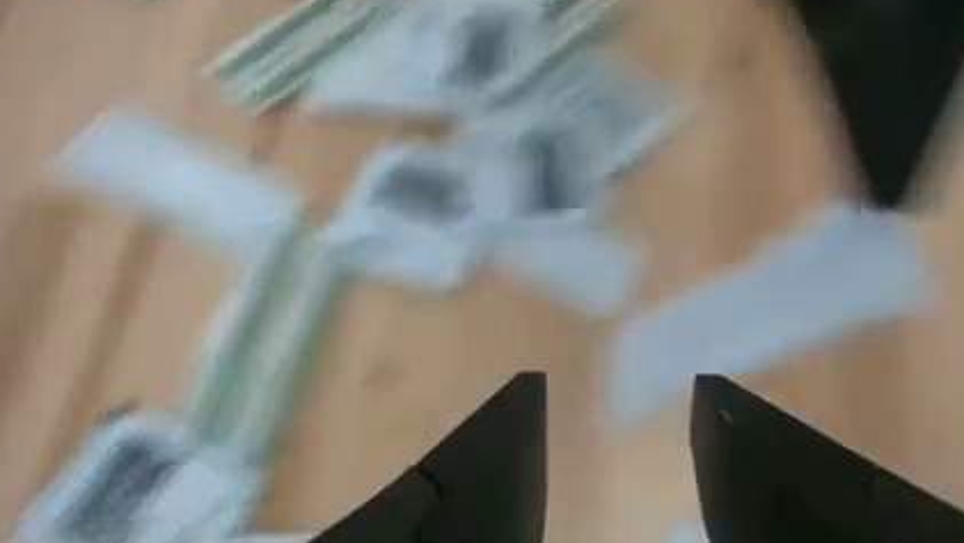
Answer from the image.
How far away from the viewer does the thin white packet located at 133,161 sit?
27.7 cm
Can you estimate how wide the thin white packet located at 133,161 actually is?
3.4 cm
How long would the thin white packet located at 133,161 be if I held it up to a ruler?
8.8 cm
